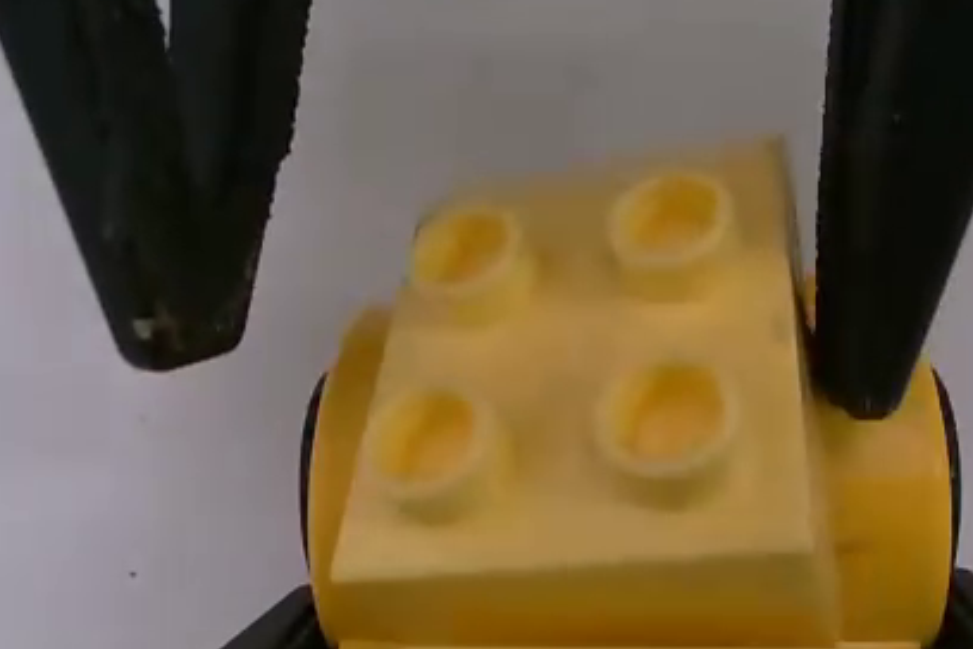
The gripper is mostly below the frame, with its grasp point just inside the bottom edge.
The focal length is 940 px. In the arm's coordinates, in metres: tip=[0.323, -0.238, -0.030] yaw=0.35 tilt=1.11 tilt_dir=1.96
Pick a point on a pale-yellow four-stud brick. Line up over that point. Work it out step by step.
Pale-yellow four-stud brick: pixel (595, 514)
Going straight down, the gripper lands at: (630, 633)
Offset right in the picture ≈ 0.001 m
Offset up in the picture ≈ -0.004 m
Picture right, in the arm's axes = (cos(yaw), sin(yaw)) = (cos(0.35), sin(0.35)) = (0.939, 0.343)
Picture up, in the arm's axes = (-sin(yaw), cos(yaw)) = (-0.343, 0.939)
Move = offset right × picture right + offset up × picture up = 0.001 × (0.939, 0.343) + (-0.004) × (-0.343, 0.939) = (0.002, -0.003) m
Goal = tip + move = (0.323, -0.238) + (0.002, -0.003) = (0.325, -0.241) m
Distance to move = √(0.002² + (-0.003)²) = 0.004 m
Lined up before moving (within 0.02 m)? 0.004 < 0.02, so yes
